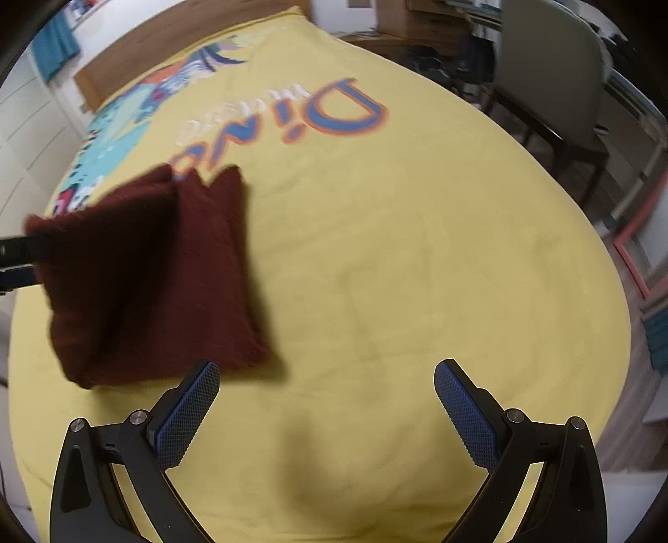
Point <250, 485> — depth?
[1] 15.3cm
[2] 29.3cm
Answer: [1]
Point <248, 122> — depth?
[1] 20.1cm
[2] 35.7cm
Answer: [2]
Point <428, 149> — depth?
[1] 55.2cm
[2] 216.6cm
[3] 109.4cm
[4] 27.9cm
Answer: [4]
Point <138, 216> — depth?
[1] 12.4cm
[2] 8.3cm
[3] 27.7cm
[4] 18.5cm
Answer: [4]
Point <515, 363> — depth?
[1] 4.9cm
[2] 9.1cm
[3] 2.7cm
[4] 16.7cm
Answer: [4]
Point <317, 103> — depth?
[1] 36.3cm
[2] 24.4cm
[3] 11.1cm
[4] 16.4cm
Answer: [1]
